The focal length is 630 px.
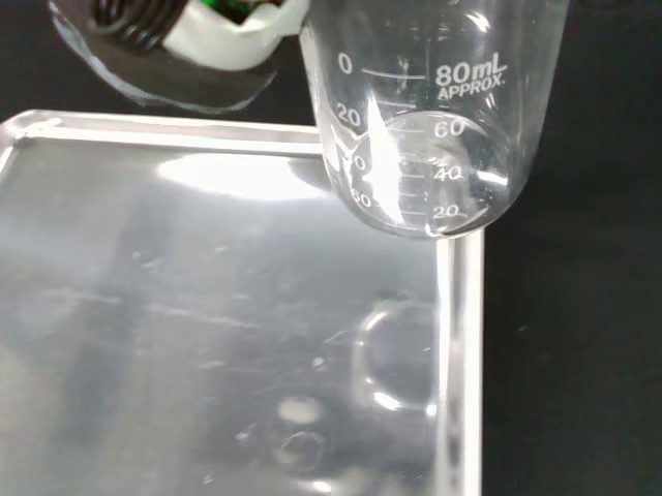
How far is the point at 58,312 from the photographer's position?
21.4 centimetres

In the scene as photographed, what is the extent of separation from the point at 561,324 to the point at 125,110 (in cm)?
25.2

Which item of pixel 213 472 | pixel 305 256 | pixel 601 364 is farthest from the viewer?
pixel 601 364

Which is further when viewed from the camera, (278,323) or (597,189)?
(597,189)

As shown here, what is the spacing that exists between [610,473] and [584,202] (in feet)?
0.42

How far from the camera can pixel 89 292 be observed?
217 millimetres

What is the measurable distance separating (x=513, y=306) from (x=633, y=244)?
0.216 ft

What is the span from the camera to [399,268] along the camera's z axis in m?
0.21

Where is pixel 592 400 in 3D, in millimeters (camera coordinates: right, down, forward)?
(104, 61, 257)

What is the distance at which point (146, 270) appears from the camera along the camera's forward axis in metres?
0.22

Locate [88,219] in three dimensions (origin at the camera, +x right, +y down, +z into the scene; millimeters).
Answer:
(-90, -11, 234)

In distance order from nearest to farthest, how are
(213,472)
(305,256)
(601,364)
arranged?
1. (213,472)
2. (305,256)
3. (601,364)

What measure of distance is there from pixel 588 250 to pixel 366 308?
0.453 feet

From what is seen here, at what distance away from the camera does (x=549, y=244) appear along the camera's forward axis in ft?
0.97

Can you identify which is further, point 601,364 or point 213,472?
point 601,364

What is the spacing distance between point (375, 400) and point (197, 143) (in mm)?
126

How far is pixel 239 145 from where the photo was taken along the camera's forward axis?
0.815 feet

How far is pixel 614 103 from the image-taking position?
0.34 metres

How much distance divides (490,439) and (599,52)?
0.776ft

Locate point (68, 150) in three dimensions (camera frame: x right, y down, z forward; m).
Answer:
(-0.105, -0.039, 0.253)

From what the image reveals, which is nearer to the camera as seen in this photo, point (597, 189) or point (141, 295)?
point (141, 295)

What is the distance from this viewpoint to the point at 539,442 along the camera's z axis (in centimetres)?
24.9

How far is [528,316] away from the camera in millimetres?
278
